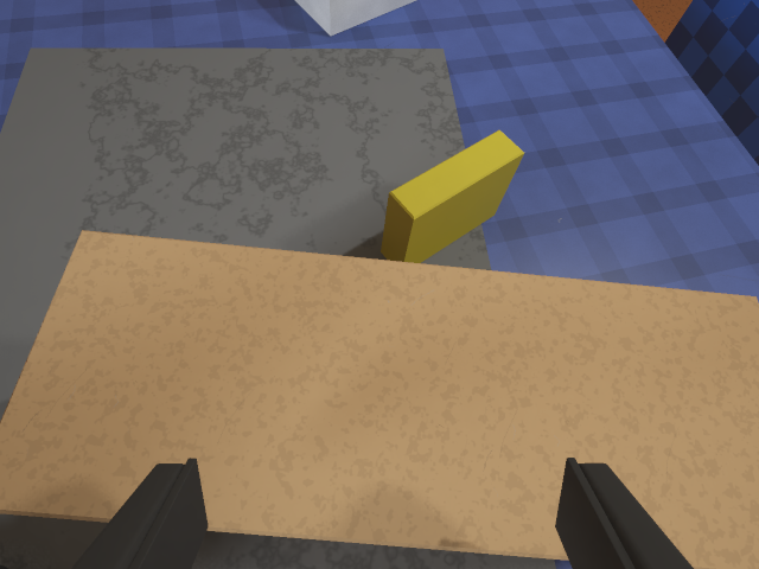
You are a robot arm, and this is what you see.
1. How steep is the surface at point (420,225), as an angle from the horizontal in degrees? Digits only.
90
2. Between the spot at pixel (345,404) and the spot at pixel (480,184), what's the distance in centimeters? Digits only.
13.7
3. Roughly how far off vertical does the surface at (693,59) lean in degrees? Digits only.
0
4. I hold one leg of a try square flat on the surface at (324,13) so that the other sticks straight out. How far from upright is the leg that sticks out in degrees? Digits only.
90
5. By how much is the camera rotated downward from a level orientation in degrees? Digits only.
63
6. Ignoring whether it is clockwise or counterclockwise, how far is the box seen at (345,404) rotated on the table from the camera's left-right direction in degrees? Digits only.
4
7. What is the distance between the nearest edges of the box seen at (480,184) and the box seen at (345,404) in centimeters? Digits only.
4.7
